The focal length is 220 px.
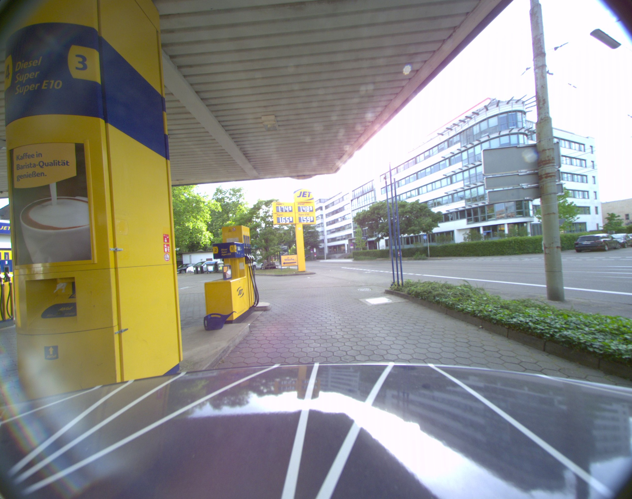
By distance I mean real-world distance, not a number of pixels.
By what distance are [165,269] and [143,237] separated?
0.45m

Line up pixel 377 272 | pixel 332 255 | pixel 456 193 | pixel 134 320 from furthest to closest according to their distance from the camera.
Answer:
pixel 332 255, pixel 456 193, pixel 377 272, pixel 134 320

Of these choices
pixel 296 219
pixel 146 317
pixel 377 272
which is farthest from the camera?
pixel 296 219

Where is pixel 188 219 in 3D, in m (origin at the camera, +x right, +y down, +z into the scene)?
(-20.05, -5.06, 34.66)

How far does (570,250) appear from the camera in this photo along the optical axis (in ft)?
81.6

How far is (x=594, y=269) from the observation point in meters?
11.8

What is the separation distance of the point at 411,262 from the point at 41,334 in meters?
28.9

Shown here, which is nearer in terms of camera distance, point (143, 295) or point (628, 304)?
point (143, 295)

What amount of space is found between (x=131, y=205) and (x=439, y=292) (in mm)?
6845

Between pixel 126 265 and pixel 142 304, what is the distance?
0.43 meters

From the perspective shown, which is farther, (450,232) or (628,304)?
(450,232)

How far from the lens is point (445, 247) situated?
3022cm

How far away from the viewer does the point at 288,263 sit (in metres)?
23.4

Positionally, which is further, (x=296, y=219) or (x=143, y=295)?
(x=296, y=219)

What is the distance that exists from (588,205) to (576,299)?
196ft

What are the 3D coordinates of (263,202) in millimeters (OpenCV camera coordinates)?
(-6446, -5921, 26663)

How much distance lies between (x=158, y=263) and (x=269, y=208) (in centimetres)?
2529

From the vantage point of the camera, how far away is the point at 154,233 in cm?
252

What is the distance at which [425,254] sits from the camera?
100ft

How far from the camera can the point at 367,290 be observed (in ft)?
34.5

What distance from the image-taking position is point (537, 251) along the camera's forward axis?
76.8 ft

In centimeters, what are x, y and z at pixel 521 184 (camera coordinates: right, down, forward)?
(573, -189, 621)

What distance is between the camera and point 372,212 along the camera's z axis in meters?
34.0
